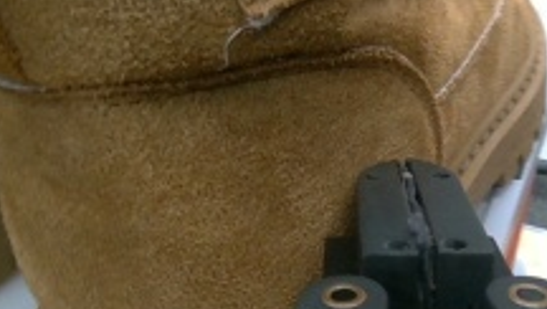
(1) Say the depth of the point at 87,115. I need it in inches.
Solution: I'd estimate 4 inches.
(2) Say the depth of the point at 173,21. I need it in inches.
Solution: I'd estimate 4 inches.
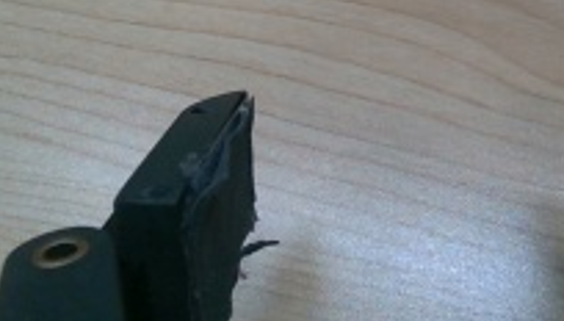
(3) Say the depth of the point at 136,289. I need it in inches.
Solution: I'd estimate 3 inches.
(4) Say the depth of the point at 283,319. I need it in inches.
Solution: I'd estimate 5 inches.
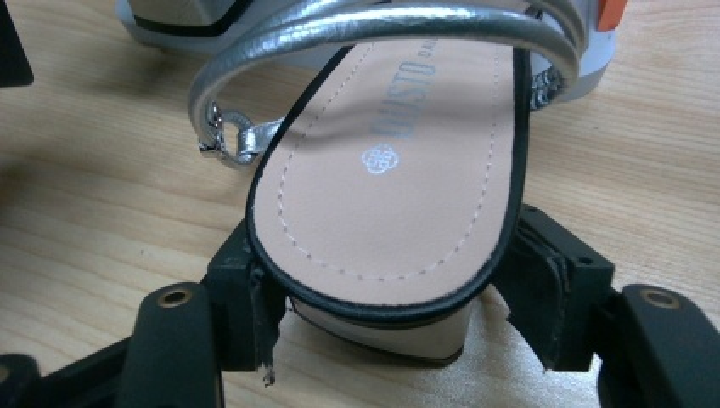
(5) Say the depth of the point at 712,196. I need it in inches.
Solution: I'd estimate 5 inches.
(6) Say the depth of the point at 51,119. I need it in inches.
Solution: I'd estimate 7 inches.
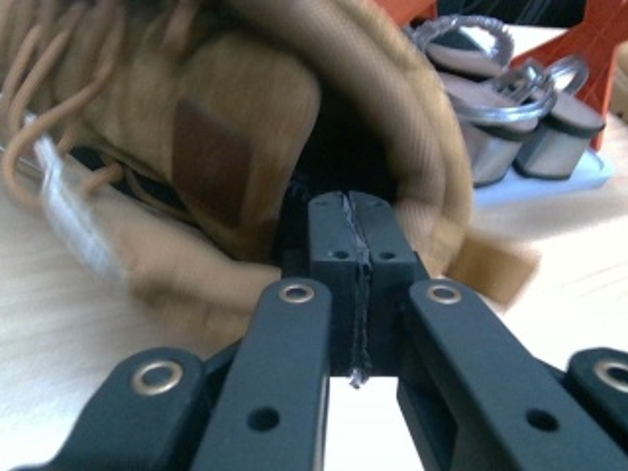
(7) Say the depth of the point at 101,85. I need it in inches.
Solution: I'd estimate 6 inches.
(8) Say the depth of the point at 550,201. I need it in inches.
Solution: I'd estimate 14 inches.
